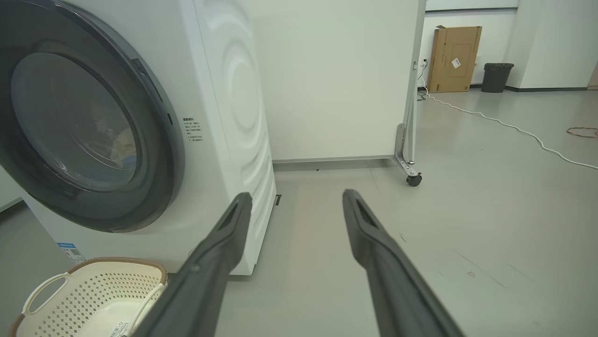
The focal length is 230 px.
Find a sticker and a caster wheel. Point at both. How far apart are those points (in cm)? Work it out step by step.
Sticker: at (192, 125), depth: about 42.6 cm
Caster wheel: at (414, 180), depth: about 99.8 cm
Offset in the image plane: about 71.1 cm
Depth offset = 99.8 - 42.6 = 57.2 cm
Distance = sqrt(offset in the image plane^2 + depth offset^2) = sqrt(71.1^2 + 57.2^2) = 91.3 cm
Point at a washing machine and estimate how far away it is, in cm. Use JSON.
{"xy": [140, 186], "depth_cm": 48.5}
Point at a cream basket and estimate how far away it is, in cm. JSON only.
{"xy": [104, 297], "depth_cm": 58.9}
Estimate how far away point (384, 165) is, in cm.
119.9
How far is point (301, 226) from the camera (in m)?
0.827
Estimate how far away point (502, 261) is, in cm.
62.5
